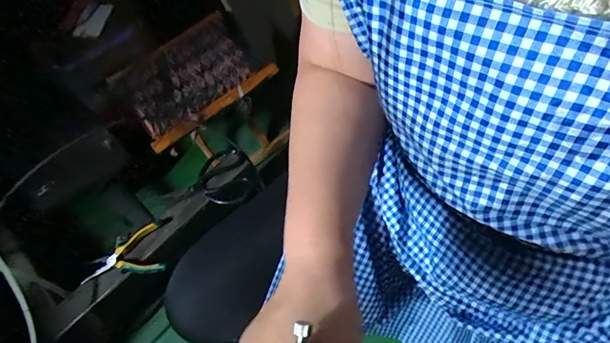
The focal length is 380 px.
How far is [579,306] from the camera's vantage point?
0.361 meters

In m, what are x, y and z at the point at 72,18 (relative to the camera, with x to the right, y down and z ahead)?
(-0.530, -0.351, 0.860)

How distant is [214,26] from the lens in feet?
3.059

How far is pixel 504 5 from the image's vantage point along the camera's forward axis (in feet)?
0.589

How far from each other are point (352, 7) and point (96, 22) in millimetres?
868

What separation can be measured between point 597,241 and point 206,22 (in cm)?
90.7

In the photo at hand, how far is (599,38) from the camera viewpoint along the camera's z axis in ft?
0.540

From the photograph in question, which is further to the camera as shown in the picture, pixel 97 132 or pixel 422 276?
pixel 97 132

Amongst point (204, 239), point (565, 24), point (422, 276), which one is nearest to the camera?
point (565, 24)

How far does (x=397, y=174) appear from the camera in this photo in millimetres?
448

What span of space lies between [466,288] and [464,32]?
11.90 inches

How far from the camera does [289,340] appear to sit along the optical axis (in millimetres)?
209

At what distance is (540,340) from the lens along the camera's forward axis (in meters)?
0.411

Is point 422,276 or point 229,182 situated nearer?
point 422,276

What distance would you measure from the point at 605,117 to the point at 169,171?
109.3cm

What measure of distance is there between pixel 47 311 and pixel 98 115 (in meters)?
0.406

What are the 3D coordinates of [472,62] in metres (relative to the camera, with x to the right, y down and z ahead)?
(0.089, -0.058, 0.200)

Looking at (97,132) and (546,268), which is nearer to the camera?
(546,268)

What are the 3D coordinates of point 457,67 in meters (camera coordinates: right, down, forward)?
(0.085, -0.058, 0.209)

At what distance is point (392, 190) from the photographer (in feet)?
1.465

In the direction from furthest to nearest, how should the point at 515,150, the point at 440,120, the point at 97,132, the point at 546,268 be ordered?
the point at 97,132 → the point at 546,268 → the point at 440,120 → the point at 515,150

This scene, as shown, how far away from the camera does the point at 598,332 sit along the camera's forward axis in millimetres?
376

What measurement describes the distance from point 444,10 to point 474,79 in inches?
1.58
